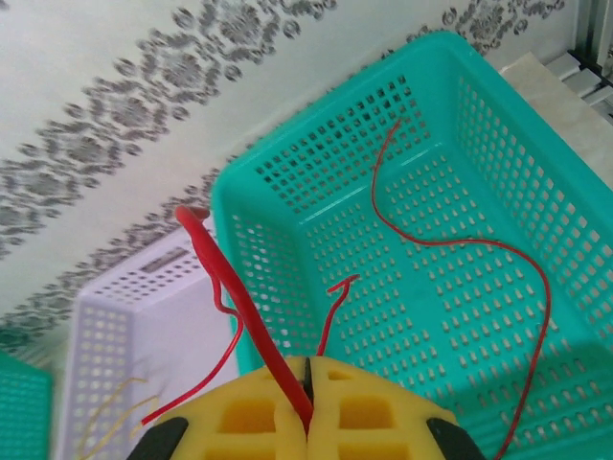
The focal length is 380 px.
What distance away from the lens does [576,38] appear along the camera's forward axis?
0.376 metres

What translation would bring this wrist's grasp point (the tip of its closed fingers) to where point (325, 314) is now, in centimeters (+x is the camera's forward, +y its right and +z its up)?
(28.0, 1.8, -4.4)

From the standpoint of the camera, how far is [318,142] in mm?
369

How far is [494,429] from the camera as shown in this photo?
0.273 meters

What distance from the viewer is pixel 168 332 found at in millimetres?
475

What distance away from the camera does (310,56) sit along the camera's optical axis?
32.2 centimetres

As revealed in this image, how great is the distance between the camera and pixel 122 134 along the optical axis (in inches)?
13.10

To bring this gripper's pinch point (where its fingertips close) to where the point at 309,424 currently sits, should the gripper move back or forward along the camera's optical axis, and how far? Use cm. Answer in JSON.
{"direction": "back", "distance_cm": 2.8}

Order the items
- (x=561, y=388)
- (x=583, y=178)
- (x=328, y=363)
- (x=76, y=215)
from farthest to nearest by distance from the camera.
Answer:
(x=76, y=215) > (x=561, y=388) > (x=583, y=178) > (x=328, y=363)

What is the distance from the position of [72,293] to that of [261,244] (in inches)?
11.88

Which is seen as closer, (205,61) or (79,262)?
(205,61)

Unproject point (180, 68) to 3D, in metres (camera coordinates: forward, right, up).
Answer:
(0.301, -0.101, 0.133)

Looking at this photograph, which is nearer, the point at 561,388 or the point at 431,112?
the point at 561,388

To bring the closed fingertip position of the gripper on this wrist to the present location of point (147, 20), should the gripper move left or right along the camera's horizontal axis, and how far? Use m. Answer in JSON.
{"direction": "left", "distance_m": 0.115}

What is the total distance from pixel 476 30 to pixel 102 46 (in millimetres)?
318

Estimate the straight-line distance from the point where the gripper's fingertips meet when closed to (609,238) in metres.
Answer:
0.204

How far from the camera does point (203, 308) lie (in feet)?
1.514

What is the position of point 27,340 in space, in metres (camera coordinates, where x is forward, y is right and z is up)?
(0.554, -0.416, -0.159)

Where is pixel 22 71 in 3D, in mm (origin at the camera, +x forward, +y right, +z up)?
(271, -207, 118)

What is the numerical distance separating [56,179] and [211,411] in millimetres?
368

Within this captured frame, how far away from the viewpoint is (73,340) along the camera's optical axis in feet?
1.417

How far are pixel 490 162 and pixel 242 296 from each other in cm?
30.3

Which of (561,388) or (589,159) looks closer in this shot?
(561,388)

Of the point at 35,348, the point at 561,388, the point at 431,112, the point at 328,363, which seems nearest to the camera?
the point at 328,363

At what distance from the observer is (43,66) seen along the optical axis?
0.893 ft

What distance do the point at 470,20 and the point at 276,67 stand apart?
0.180 metres

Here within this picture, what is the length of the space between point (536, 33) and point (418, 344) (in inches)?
12.65
